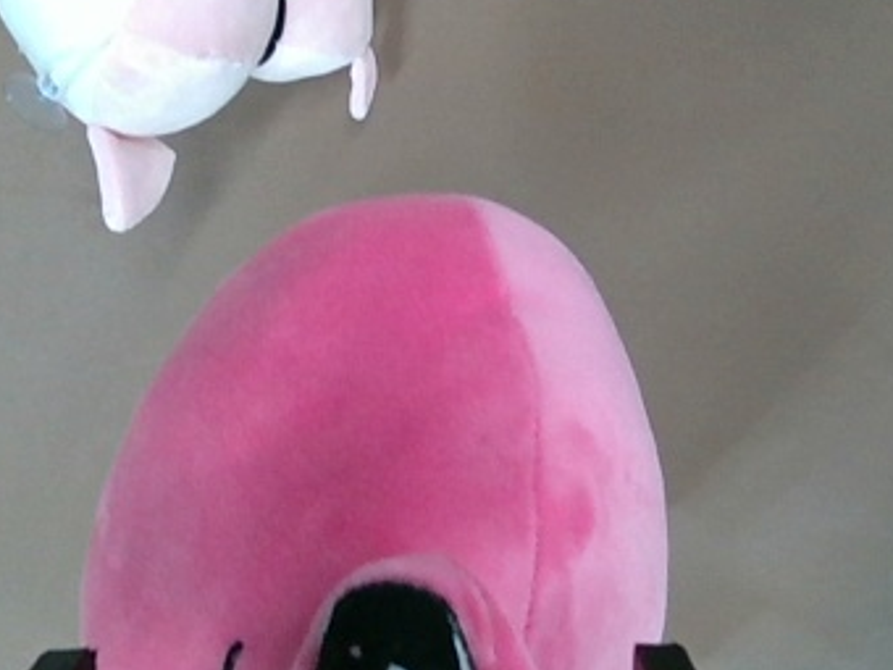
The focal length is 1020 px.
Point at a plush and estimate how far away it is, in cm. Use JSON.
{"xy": [376, 560], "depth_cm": 17.4}
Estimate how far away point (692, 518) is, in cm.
66.7
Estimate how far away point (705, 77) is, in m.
0.527
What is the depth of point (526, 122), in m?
0.542
